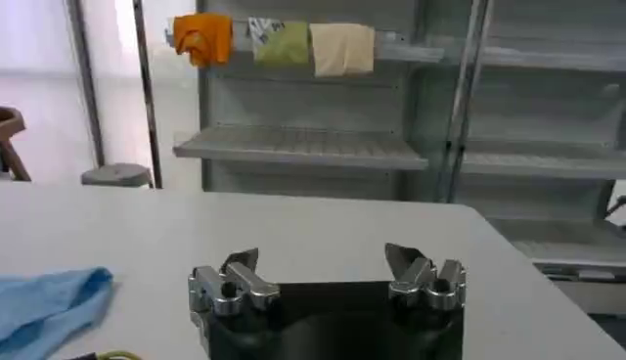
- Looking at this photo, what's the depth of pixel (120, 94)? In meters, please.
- Depth: 1.67 m.
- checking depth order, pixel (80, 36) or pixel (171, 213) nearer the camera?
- The nearer one is pixel (171, 213).
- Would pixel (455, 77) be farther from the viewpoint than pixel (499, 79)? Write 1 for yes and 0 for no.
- 0
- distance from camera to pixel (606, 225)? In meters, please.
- 1.50 m or so.
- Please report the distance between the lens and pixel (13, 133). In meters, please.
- 1.36 m, roughly.
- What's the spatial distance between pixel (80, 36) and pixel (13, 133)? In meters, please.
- They're about 0.57 m apart.
